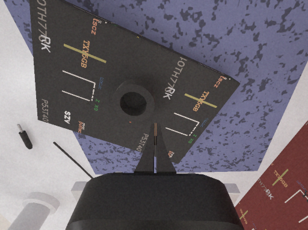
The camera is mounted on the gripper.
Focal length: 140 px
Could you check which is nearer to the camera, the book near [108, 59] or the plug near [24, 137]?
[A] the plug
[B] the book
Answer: B
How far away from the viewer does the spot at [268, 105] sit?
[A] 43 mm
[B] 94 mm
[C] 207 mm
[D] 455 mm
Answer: C
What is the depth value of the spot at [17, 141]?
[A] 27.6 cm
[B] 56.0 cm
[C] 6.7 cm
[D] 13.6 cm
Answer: A
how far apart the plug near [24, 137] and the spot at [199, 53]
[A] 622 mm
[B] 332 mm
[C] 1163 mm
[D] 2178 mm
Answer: B
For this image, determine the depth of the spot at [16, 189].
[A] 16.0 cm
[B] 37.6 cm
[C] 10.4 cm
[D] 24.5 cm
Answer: B
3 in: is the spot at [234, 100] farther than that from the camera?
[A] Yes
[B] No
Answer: A
